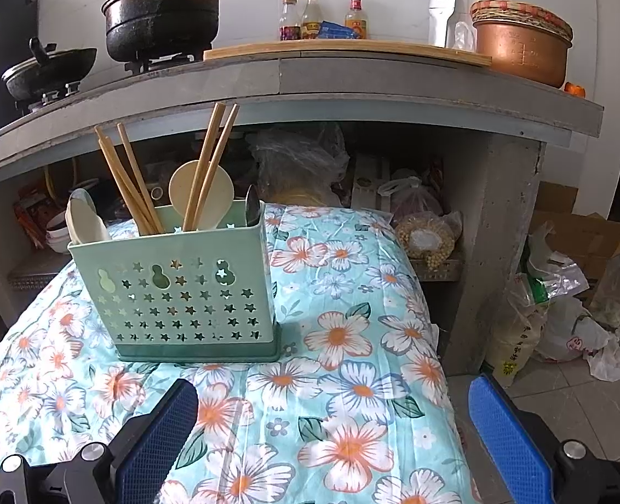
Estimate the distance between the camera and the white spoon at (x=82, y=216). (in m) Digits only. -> 0.273
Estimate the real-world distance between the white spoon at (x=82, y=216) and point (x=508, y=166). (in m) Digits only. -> 0.680
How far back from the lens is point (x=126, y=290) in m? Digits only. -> 0.275
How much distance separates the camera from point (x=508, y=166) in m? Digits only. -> 0.561
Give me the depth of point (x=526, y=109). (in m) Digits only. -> 0.458
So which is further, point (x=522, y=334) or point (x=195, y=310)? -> point (x=522, y=334)
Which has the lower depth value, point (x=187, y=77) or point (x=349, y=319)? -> point (x=349, y=319)
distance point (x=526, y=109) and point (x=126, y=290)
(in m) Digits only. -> 0.633
